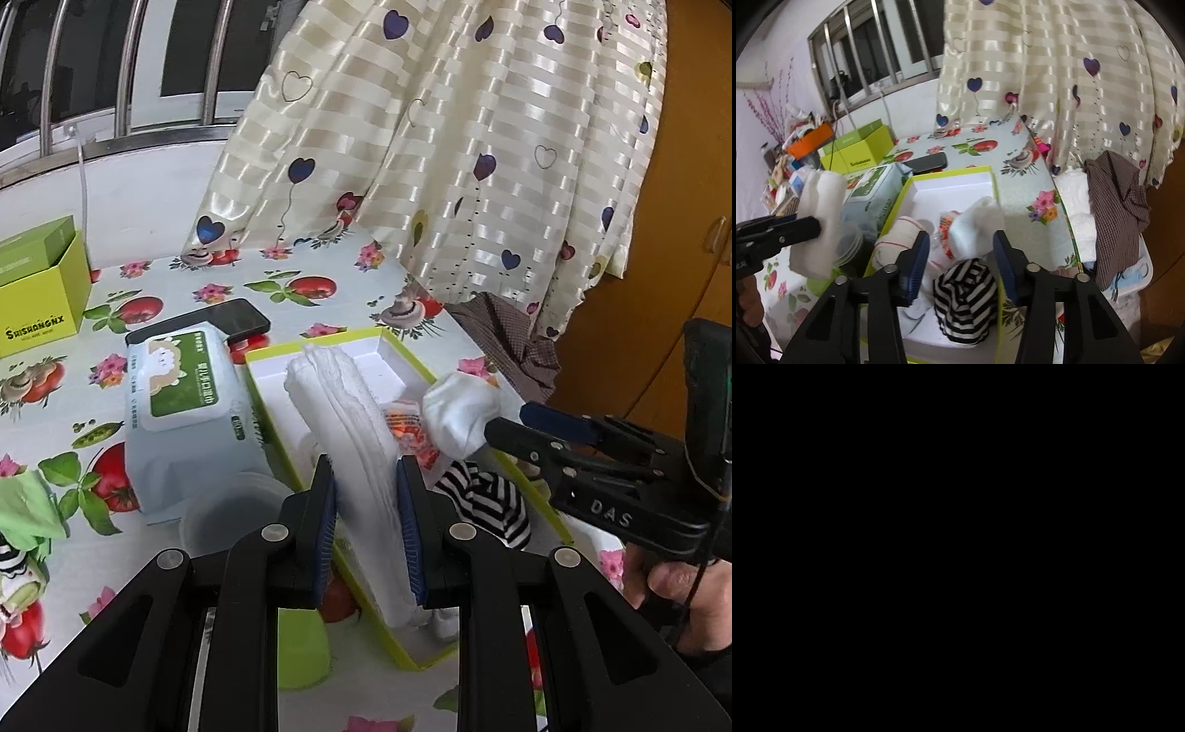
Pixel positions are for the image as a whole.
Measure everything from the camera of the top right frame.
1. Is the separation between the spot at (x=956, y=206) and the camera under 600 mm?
Yes
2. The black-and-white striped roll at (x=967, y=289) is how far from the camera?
~142 mm
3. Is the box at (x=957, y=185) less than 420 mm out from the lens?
Yes
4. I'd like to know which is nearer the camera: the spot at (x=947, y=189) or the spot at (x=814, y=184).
The spot at (x=814, y=184)
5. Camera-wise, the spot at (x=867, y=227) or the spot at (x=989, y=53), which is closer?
The spot at (x=867, y=227)
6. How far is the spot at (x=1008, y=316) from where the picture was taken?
~131 mm
